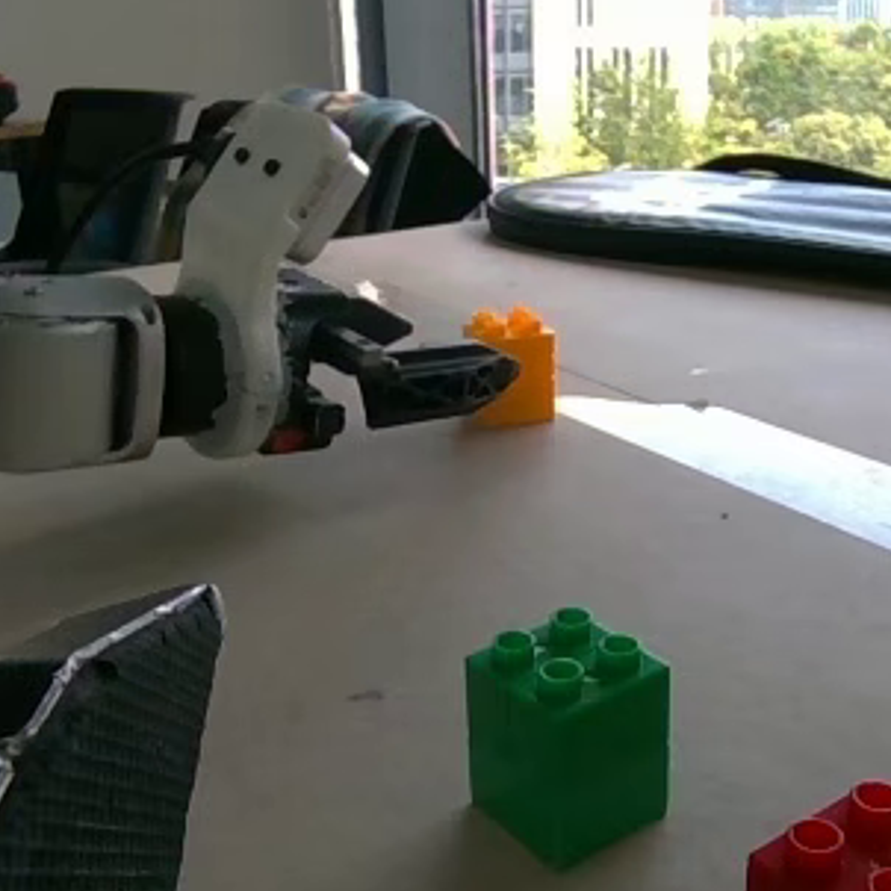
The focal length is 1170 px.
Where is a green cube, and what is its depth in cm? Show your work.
Pixel: (564, 697)
Opposite edges: (567, 609), (567, 865)
Size in the image = 865 − 609 = 256 px
Real size ≈ 5.2 cm
Depth = focal length × real size / size in the image = 1170 × 5.2 / 256 = 23.8 cm
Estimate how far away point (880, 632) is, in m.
0.32
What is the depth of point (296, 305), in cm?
39.9
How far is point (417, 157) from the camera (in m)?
1.01
